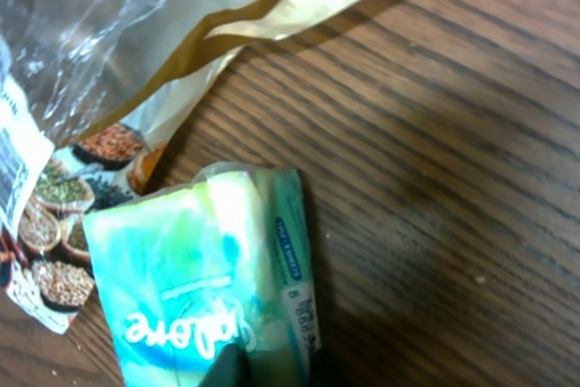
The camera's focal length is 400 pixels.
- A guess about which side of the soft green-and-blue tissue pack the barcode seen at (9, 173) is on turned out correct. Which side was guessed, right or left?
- Left.
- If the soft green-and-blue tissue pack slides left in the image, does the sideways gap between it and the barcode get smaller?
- Yes.
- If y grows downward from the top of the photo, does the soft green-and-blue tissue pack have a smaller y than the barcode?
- No.
